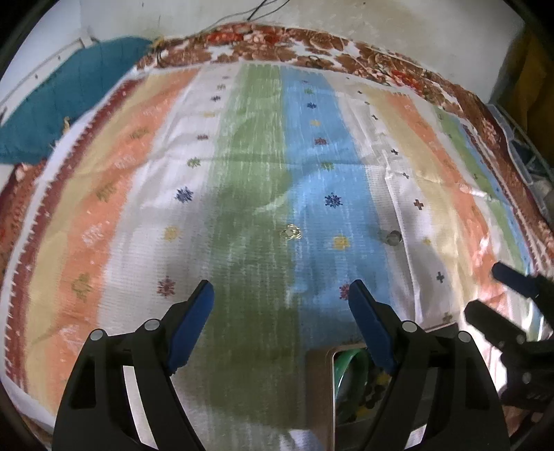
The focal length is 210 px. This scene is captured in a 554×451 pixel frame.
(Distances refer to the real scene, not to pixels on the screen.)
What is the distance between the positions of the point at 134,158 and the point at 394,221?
39.1cm

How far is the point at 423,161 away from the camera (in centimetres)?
33.2

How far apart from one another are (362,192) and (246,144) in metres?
0.182

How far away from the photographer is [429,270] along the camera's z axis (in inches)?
8.90

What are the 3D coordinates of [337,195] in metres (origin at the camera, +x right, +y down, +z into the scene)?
(0.074, -0.044, 0.269)

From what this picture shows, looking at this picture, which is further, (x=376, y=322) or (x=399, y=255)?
(x=399, y=255)

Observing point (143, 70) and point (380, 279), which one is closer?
point (380, 279)

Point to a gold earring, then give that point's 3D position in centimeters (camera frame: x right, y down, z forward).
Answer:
[291, 231], at (1.2, 0.3, 23.7)

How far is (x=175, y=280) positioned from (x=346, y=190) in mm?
234

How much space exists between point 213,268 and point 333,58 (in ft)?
2.372

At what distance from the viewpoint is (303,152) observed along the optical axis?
0.300 meters

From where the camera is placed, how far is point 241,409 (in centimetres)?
13.6

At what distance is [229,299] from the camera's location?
7.42 inches

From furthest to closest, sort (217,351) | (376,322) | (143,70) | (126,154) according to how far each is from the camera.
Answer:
1. (143,70)
2. (126,154)
3. (217,351)
4. (376,322)

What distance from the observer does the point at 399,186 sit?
286 millimetres

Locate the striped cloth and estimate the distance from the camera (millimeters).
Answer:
(249,167), 276 millimeters

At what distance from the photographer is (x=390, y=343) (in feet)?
0.207

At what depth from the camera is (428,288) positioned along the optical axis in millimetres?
215

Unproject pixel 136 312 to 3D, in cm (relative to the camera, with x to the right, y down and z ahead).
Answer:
(-14.4, 8.3, 16.5)

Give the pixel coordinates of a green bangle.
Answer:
[351, 364]
